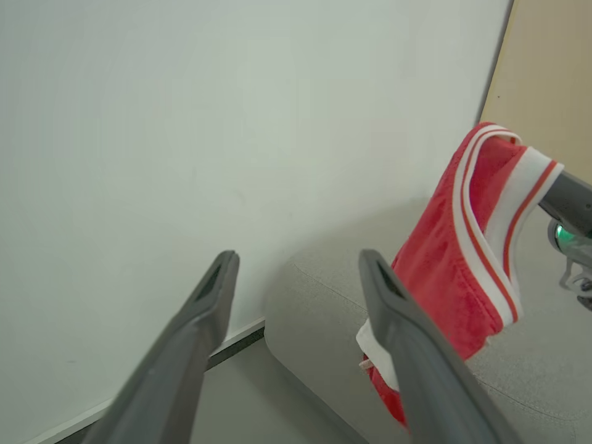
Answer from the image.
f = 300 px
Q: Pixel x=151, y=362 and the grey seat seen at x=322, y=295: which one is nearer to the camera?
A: Pixel x=151, y=362 is the nearer one.
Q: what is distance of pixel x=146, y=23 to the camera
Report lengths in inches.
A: Approximately 16.6 inches.
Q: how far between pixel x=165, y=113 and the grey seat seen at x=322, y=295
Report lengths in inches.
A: That's roughly 16.2 inches.
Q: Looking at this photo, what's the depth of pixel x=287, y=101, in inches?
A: That's 25.5 inches.
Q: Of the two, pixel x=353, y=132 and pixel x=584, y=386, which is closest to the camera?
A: The closer one is pixel x=584, y=386.
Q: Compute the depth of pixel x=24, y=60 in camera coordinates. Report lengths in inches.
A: Depth: 13.4 inches.
